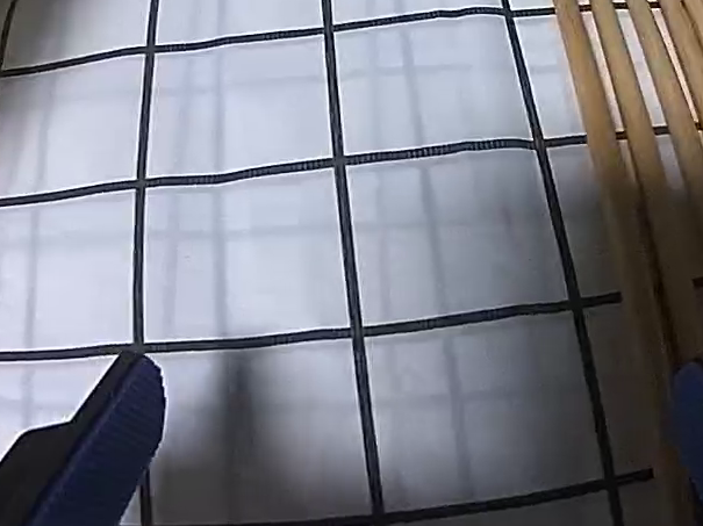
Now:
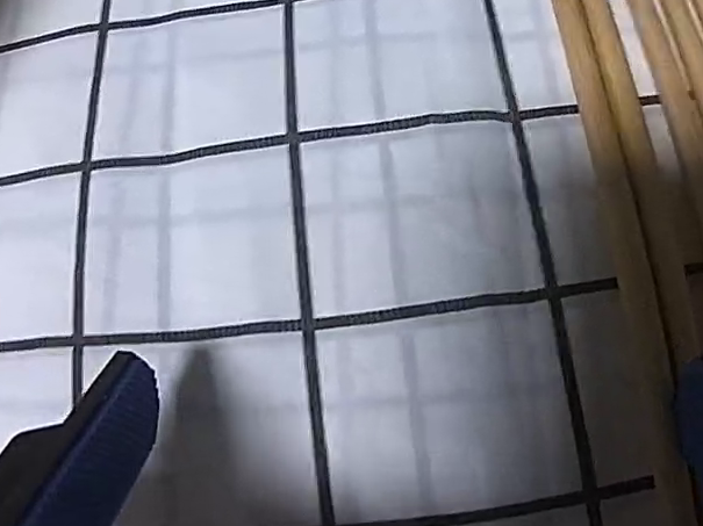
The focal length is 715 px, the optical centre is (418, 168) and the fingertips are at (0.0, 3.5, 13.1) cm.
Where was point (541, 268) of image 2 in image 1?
[565, 282]
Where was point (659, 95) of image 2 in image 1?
[668, 126]
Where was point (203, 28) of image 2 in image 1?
[249, 54]
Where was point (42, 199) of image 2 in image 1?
[97, 213]
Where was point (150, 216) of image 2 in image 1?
[205, 231]
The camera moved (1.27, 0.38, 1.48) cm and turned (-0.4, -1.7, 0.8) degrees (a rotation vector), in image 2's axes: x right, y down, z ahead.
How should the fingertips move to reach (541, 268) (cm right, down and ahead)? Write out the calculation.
In image 1: (565, 282)
Lens distortion: small
With the camera's turn undone = (565, 282) rotated by (0.4, 1.7, -0.8) degrees = (589, 275)
Shift in x = 589 − 541 = 48 px
Pixels from centre = 589 − 418 = 171 px
Depth = (focal length × move right − pixels from centre × move ahead) ÷ shift = (715 × 1.27 − 171 × 1.48) ÷ 48 = (908.05 − 253.08) ÷ 48 = 654.97 ÷ 48 = 13.6 cm
Right of the camera = (x − centre x) × depth ÷ focal length = (541 − 418) × 13.6 ÷ 715 = 2.3 cm
Down from the camera = (y − centre y) × depth ÷ focal length = (268 − 168) × 13.6 ÷ 715 = 1.9 cm
Offset = (right, down, depth) − fingertips = (2.3, 1.9, 13.6) − (0.0, 3.5, 13.1) = (2.3, -1.6, 0.5) cm
Is that point where the fingertips would close? maybe
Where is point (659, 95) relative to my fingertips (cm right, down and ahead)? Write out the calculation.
In image 1: (668, 126)
Lens distortion: small
With the camera's turn undone = (668, 126) rotated by (0.4, 1.7, -0.8) degrees = (692, 117)
Shift in x = 692 − 659 = 33 px
Pixels from centre = 692 − 418 = 274 px
Depth = (focal length × move right − pixels from centre × move ahead) ÷ shift = (715 × 1.27 − 274 × 1.48) ÷ 33 = (908.05 − 405.52) ÷ 33 = 502.53 ÷ 33 = 15.2 cm
Right of the camera ≈ 5.4 cm
Down from the camera ≈ -1.6 cm
Offset = (right, down, depth) − fingertips = (5.4, -1.6, 15.2) − (0.0, 3.5, 13.1) = (5.4, -5.1, 2.1) cm
Is that point where the fingertips would close? no
